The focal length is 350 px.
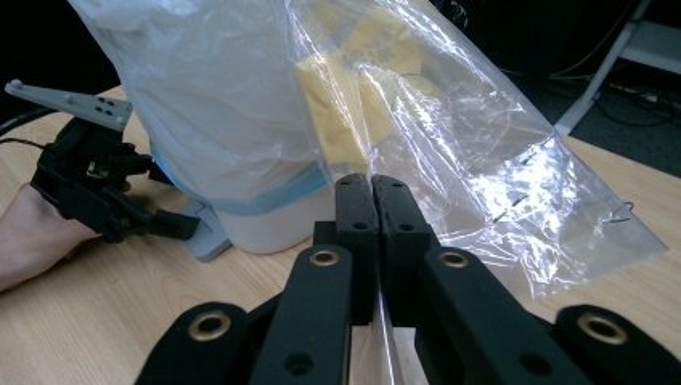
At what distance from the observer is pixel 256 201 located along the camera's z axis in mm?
263

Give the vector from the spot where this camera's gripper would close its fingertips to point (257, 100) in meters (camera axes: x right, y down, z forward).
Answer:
(-0.053, -0.056, 0.075)

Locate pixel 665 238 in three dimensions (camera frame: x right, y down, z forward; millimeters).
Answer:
(324, 46, 345)

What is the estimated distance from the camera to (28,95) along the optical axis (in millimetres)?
239

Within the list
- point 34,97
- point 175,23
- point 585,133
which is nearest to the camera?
point 175,23

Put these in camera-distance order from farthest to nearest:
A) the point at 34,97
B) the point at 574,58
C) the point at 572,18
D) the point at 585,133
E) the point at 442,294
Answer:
the point at 574,58 > the point at 585,133 > the point at 572,18 > the point at 34,97 > the point at 442,294

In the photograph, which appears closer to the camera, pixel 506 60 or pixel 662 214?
pixel 662 214

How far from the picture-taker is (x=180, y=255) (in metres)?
0.336

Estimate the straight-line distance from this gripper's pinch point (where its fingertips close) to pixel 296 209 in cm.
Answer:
19.3

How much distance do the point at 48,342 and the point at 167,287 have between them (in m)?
0.094

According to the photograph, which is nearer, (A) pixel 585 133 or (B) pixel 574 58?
(A) pixel 585 133

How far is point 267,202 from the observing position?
0.885 feet

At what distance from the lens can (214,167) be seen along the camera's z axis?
227mm

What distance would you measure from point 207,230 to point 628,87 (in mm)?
2035

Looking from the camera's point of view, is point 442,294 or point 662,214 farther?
point 662,214

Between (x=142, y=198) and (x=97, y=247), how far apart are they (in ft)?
0.226

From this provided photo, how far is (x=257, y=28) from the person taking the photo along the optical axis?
0.164m

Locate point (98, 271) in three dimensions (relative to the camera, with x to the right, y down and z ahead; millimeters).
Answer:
(-227, 75, 326)

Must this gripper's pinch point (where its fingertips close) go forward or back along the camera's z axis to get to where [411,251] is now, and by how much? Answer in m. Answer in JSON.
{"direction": "back", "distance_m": 0.034}

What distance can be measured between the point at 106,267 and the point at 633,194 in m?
0.554

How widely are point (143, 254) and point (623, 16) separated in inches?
76.28

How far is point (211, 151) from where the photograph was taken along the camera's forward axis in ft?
0.712

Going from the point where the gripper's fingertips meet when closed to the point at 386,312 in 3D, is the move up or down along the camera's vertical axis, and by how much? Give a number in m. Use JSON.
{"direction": "down", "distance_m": 0.022}

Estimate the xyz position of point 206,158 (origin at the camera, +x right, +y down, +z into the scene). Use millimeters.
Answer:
(-84, -22, 221)

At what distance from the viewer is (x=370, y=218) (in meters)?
0.084

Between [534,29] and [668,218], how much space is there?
1.443 metres

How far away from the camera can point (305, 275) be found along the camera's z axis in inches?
2.63
